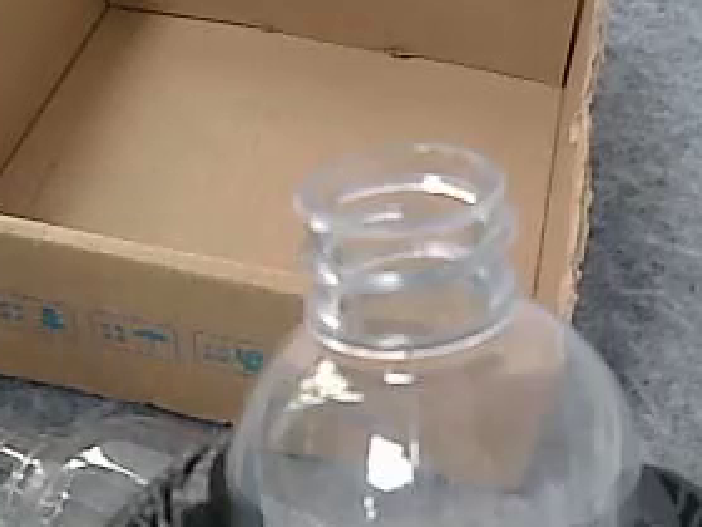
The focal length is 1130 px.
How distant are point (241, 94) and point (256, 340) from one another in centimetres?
12.3

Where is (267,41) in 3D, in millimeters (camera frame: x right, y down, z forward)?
(-26, -69, 356)

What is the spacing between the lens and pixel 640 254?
304mm

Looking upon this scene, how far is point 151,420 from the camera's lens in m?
0.268

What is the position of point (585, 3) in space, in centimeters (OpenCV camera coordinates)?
(6.7, -7.5, 32.1)

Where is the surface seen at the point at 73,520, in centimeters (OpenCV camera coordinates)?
(-5.9, 5.5, 25.2)

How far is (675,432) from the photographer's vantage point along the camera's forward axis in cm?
26.7

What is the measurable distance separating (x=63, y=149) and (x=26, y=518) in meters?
0.111

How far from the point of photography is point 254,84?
0.343 metres

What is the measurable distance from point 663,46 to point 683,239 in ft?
0.282

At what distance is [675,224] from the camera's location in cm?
31.1

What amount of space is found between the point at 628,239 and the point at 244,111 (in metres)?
0.117

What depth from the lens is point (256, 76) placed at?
13.61 inches

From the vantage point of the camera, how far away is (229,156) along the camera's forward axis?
32.4 cm

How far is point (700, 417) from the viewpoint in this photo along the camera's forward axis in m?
0.270

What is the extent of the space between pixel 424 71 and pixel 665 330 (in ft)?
0.379

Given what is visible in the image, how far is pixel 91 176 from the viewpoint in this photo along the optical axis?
0.317 metres
